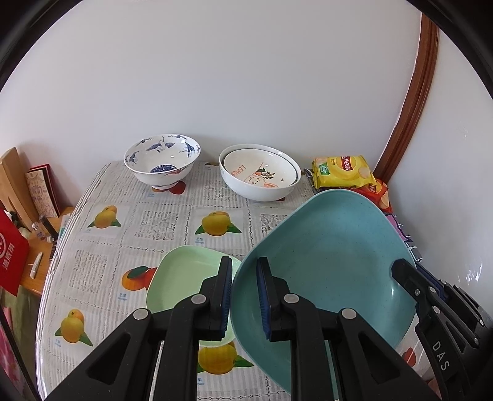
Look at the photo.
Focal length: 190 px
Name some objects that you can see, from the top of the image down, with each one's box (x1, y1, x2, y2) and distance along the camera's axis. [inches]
1. white bowl: [124, 134, 201, 189], 17.8 in
2. white bowl: [219, 144, 301, 201], 15.1 in
3. white bowl: [223, 148, 297, 188], 20.0 in
4. yellow snack bag: [312, 155, 377, 189], 18.1 in
5. red snack bag: [348, 179, 393, 213], 18.0 in
6. light green plate: [146, 246, 240, 347], 10.9 in

